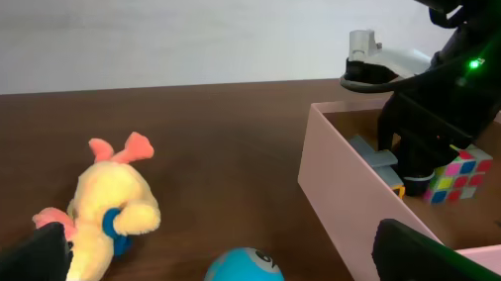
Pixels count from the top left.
A vertical line starts at the photo's centre and slides sideways. To cross the box at 486,226 before reaching a side edge, which way should it slide, right or left?
Right.
Scanning this image left to right, as in English, would you reach the colour cube at 457,178 after or before the centre?
After.
